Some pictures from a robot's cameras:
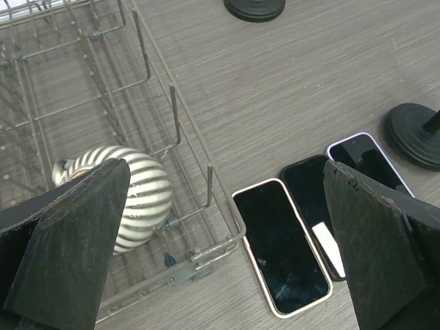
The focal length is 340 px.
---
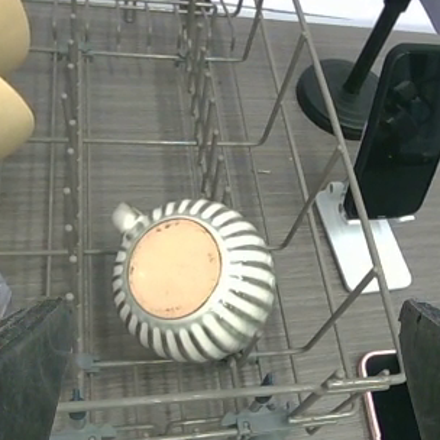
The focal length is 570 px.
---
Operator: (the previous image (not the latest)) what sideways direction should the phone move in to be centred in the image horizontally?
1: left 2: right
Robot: 1: left
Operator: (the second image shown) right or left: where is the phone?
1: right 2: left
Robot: 1: right
